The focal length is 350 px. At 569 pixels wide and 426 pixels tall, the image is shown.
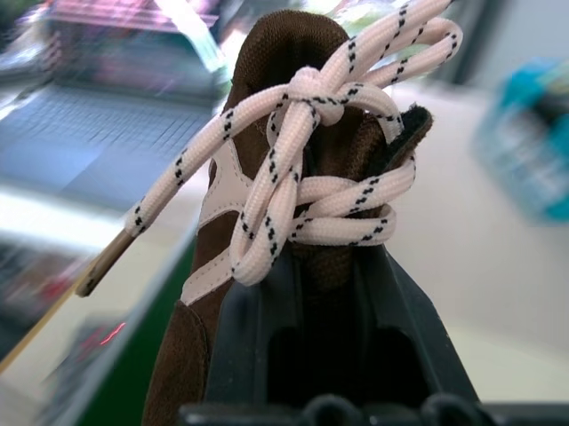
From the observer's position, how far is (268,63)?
0.295 feet

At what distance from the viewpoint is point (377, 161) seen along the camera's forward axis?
0.227ft

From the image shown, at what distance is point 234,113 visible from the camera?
6.9 cm

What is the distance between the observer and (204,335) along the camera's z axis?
8.5 cm

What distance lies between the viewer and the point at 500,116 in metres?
0.359

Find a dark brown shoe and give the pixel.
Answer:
[293, 177]

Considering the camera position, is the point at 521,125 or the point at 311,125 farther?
the point at 521,125

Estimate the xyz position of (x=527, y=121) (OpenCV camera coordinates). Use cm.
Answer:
(22.8, -8.5, 32.3)

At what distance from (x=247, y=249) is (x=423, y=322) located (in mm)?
34

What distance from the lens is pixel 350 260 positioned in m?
0.069

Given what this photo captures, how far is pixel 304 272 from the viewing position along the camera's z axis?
0.229ft

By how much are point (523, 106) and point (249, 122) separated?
0.355 meters

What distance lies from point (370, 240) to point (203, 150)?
3.7cm

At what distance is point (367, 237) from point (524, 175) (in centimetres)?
34.7

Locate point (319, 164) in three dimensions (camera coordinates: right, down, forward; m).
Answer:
(0.007, -0.010, 0.072)

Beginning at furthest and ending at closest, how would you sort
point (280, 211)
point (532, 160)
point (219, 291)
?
1. point (532, 160)
2. point (219, 291)
3. point (280, 211)

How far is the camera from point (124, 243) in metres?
0.093

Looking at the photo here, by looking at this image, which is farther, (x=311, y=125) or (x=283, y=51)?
(x=283, y=51)
